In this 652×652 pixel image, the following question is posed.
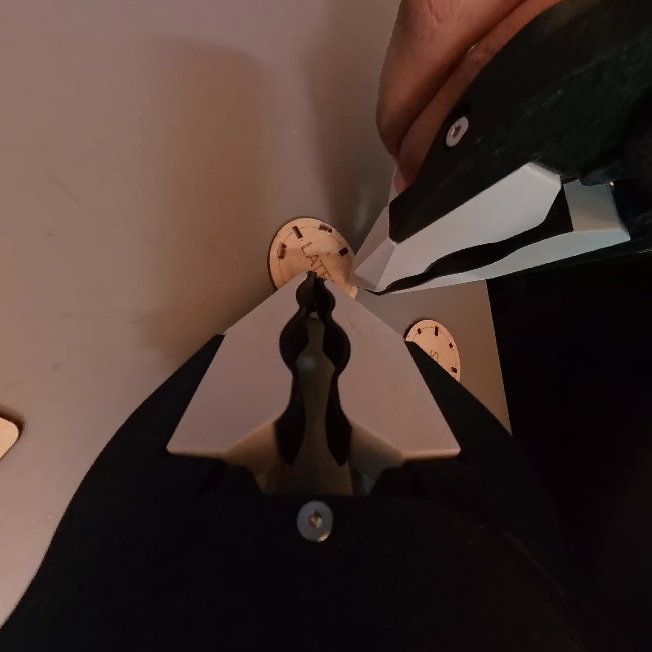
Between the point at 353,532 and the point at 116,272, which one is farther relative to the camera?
the point at 116,272

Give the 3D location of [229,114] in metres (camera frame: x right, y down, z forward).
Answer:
(-0.046, -0.102, 0.140)

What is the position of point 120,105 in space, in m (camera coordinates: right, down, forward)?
(-0.081, -0.087, 0.115)

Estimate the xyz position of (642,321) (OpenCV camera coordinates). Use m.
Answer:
(0.207, -0.004, 0.203)

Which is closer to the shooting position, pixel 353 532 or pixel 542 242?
pixel 353 532

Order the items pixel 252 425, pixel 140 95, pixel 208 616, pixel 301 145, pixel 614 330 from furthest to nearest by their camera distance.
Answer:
pixel 614 330 → pixel 301 145 → pixel 140 95 → pixel 252 425 → pixel 208 616

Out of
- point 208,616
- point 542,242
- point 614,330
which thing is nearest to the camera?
point 208,616

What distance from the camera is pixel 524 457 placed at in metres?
0.066

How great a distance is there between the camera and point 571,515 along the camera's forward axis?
0.626 feet

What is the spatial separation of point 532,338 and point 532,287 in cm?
5.4

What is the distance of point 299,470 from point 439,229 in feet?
0.373

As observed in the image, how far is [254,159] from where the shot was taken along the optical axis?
0.474ft

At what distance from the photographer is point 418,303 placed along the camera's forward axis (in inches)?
7.66

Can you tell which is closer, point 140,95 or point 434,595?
point 434,595

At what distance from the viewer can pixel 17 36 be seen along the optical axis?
0.100 m

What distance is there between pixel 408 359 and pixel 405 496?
0.039 m

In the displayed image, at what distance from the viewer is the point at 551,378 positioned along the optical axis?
0.732ft

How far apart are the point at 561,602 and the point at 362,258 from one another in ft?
0.344

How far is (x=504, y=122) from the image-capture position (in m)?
0.051

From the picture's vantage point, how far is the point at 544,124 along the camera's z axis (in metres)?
0.051

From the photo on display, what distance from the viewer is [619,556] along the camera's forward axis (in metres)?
0.173

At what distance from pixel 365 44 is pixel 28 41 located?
190 millimetres

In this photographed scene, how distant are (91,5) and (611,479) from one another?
0.341 metres
